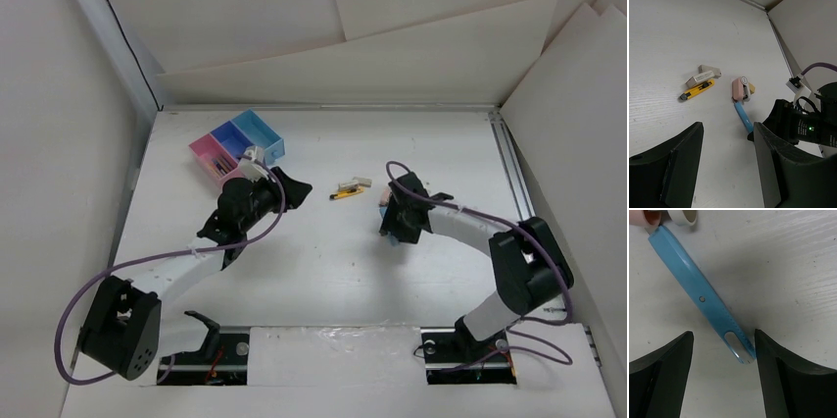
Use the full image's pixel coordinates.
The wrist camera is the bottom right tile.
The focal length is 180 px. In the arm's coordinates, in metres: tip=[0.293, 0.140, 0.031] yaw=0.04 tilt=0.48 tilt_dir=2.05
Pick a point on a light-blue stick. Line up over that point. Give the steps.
Light-blue stick: pixel (695, 289)
Going straight down, the gripper lands at: (723, 334)
Error right in the image ≈ -0.019 m
Error up in the image ≈ 0.039 m
Image right, in the arm's axes = (cos(yaw), sin(yaw)) = (cos(0.04), sin(0.04)) = (0.999, 0.040)
Image up, in the arm's axes = (-sin(yaw), cos(yaw)) = (-0.040, 0.999)
Move = error right × image right + error up × image up = -0.019 × (0.999, 0.040) + 0.039 × (-0.040, 0.999) = (-0.021, 0.038) m
Target = tip + move = (0.293, 0.140) + (-0.021, 0.038) = (0.272, 0.178) m
Length of the move = √((-0.021)² + 0.038²) = 0.043 m
Already lined up (within 0.02 m)? 0.043 ≥ 0.02, so no
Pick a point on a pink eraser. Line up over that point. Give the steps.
Pink eraser: pixel (633, 212)
Going straight down, the gripper lands at: (723, 334)
Error right in the image ≈ -0.044 m
Error up in the image ≈ 0.090 m
Image right, in the arm's axes = (cos(yaw), sin(yaw)) = (cos(0.04), sin(0.04)) = (0.999, 0.040)
Image up, in the arm's axes = (-sin(yaw), cos(yaw)) = (-0.040, 0.999)
Move = error right × image right + error up × image up = -0.044 × (0.999, 0.040) + 0.090 × (-0.040, 0.999) = (-0.048, 0.088) m
Target = tip + move = (0.293, 0.140) + (-0.048, 0.088) = (0.245, 0.228) m
Length of the move = √((-0.048)² + 0.088²) = 0.100 m
Already lined up (within 0.02 m)? 0.100 ≥ 0.02, so no
